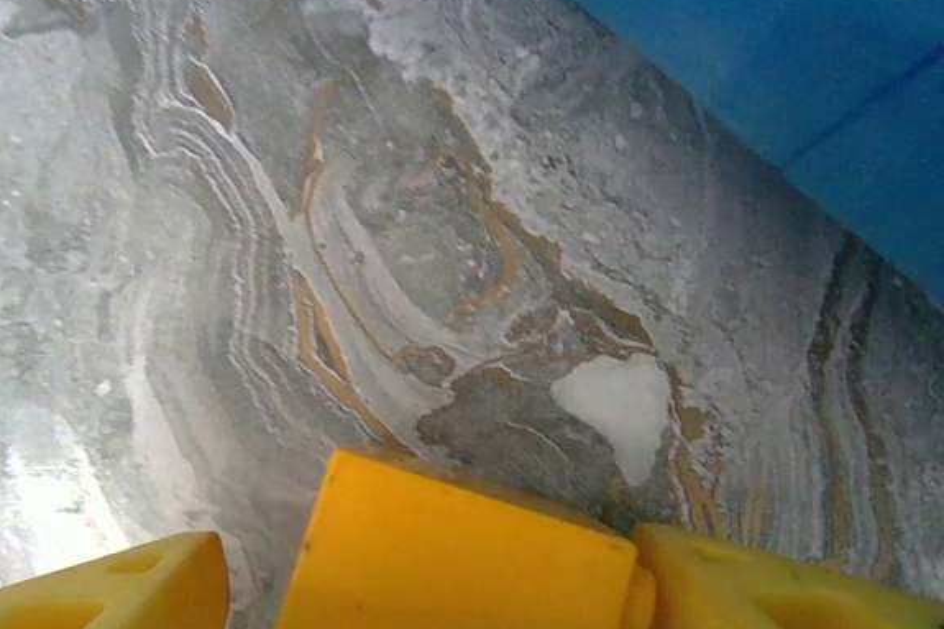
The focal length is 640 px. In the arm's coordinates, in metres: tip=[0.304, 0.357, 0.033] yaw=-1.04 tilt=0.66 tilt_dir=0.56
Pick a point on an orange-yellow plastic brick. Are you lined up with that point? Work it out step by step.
Orange-yellow plastic brick: pixel (444, 621)
Where the gripper would land if lowered vertically: (428, 560)
Offset right in the picture: about 0.002 m
Offset up in the picture: about -0.004 m
Picture right, in the arm's axes = (cos(yaw), sin(yaw)) = (cos(-1.04), sin(-1.04)) = (0.506, -0.862)
Picture up, in the arm's axes = (-sin(yaw), cos(yaw)) = (0.862, 0.506)
Move = offset right * picture right + offset up * picture up = 0.002 * (0.506, -0.862) + (-0.004) * (0.862, 0.506) = (-0.002, -0.004) m
Goal = tip + move = (0.304, 0.357) + (-0.002, -0.004) = (0.302, 0.353) m
Distance to move = sqrt((-0.002)^2 + (-0.004)^2) = 0.004 m
Lined up (within 0.02 m)? 0.004 < 0.02, so yes
